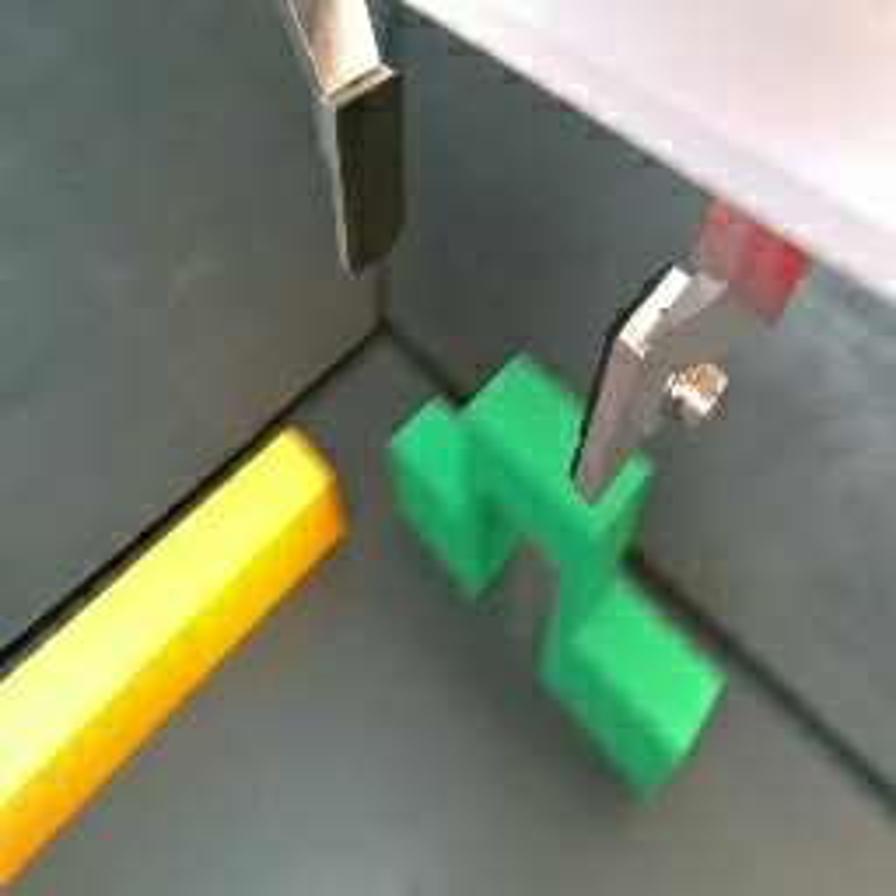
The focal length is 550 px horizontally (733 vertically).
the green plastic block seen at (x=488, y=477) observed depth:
8.4 inches
